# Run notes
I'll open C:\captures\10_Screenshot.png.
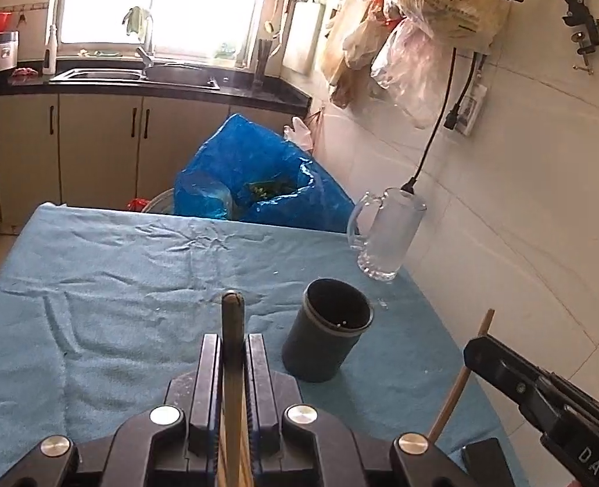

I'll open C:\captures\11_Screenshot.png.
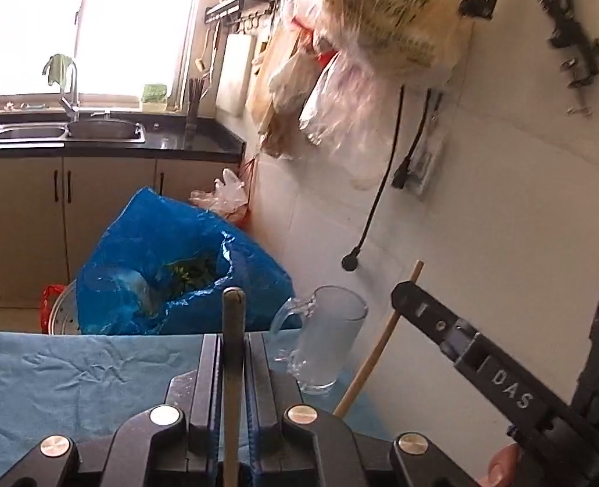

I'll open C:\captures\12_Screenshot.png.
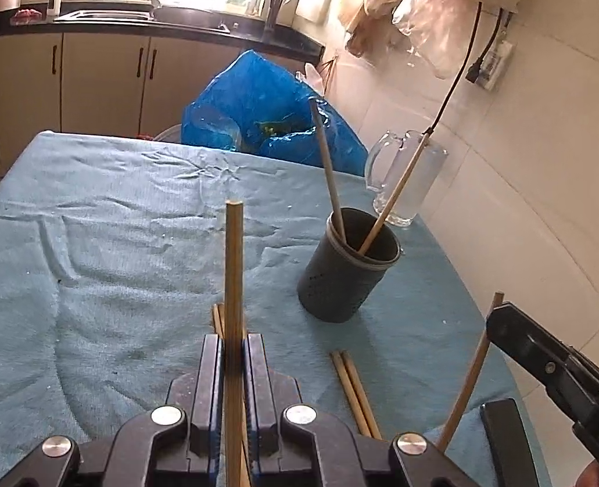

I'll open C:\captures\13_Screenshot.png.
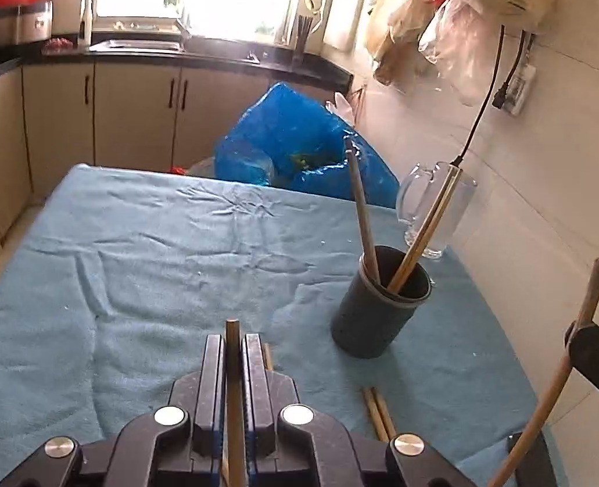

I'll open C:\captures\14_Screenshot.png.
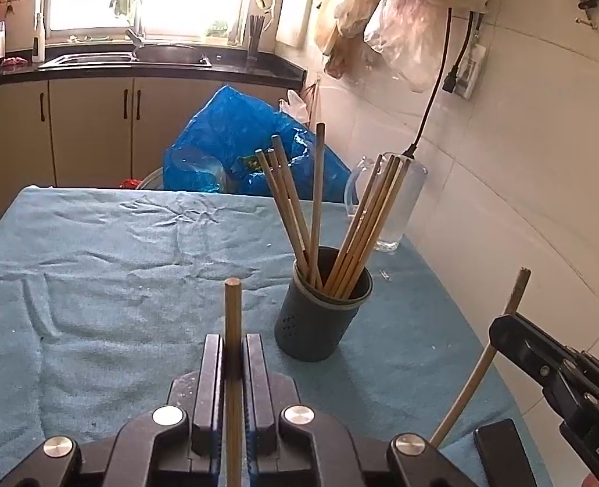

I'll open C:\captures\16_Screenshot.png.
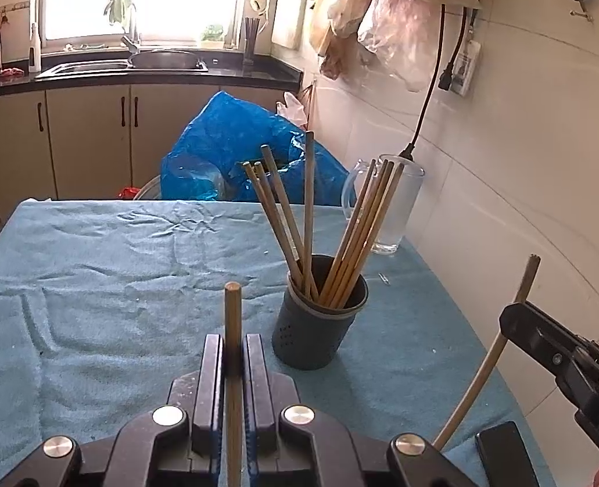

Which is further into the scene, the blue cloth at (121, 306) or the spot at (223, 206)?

spot at (223, 206)

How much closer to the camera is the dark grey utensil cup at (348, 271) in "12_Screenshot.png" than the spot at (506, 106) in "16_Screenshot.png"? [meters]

0.19

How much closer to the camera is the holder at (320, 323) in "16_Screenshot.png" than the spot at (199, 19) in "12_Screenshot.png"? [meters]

0.96

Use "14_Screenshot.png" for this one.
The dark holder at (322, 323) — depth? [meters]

0.34

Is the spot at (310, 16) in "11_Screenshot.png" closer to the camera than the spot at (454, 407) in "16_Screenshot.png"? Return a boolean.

False

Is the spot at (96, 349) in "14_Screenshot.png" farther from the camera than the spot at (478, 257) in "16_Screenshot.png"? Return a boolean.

False

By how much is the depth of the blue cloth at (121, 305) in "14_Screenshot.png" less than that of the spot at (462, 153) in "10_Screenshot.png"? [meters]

0.34

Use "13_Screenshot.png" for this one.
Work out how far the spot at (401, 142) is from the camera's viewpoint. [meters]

1.04

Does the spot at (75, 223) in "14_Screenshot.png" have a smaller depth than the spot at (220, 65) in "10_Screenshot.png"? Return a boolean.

True

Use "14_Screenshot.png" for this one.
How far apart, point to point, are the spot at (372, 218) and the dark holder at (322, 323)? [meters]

0.12

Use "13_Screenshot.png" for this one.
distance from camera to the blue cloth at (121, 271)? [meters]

0.37

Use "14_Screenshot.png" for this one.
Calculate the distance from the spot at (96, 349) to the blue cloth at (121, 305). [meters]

0.07

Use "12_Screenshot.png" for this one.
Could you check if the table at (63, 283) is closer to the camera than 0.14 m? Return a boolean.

False

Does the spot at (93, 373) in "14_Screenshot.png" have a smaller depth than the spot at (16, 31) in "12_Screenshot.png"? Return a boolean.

True

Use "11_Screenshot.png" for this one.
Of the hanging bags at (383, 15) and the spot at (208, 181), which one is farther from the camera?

spot at (208, 181)

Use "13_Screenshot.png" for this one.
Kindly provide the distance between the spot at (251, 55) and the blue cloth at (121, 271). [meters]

1.44

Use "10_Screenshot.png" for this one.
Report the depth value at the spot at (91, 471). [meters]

0.05

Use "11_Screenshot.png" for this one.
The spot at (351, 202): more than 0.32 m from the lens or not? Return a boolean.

True

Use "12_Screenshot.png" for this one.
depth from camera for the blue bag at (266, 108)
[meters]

0.84

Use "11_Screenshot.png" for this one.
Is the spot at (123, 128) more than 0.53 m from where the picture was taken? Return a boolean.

True

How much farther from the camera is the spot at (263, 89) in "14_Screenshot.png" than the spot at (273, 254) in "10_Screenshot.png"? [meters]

0.80

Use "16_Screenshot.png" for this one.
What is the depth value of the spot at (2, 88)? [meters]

0.98

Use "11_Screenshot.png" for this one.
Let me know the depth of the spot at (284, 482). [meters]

0.06

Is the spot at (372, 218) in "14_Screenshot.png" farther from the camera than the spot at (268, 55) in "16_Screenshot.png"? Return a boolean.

False

